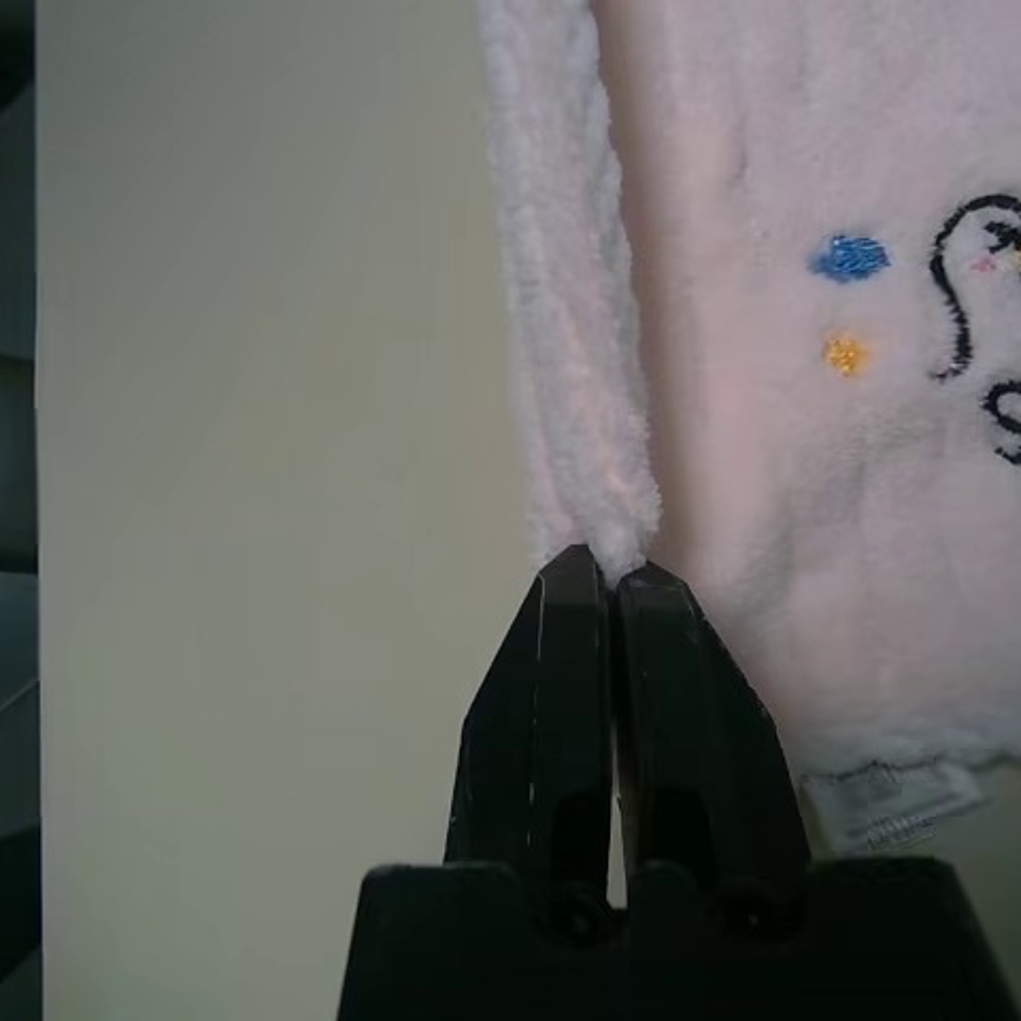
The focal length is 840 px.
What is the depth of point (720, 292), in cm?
13.3
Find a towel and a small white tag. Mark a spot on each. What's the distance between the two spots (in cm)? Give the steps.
Towel: pixel (856, 266), depth ≈ 12.8 cm
Small white tag: pixel (879, 807), depth ≈ 13.5 cm
Difference in the image plane ≈ 8.5 cm
Depth difference = 13.5 - 12.8 = 0.7 cm
Distance = √(difference in the image plane² + depth difference²) = √(8.5² + 0.7²) = 8.5 cm
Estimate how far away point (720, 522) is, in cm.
12.7
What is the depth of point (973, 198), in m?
0.132
